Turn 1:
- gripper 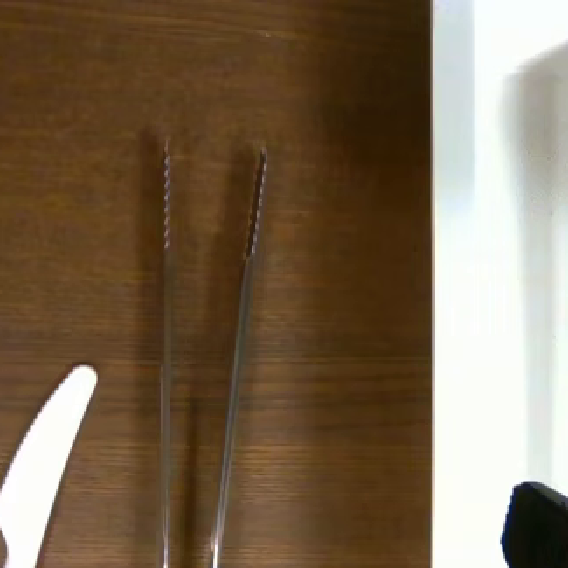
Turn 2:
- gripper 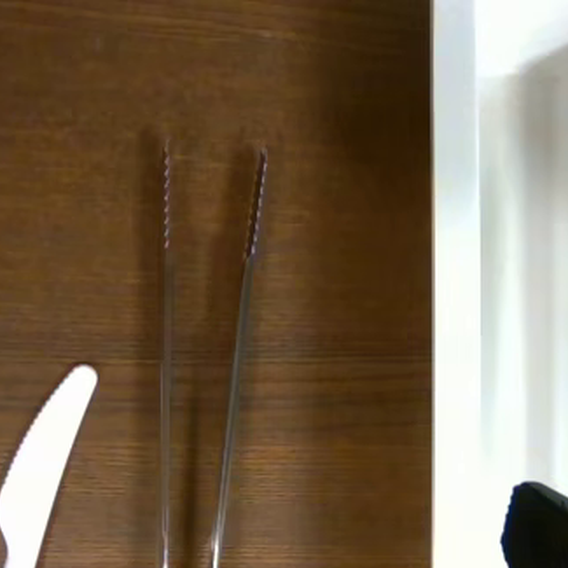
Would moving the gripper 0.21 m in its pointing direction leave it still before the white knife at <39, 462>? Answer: No.
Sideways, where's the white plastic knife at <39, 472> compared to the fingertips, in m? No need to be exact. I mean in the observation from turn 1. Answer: 0.08 m to the left.
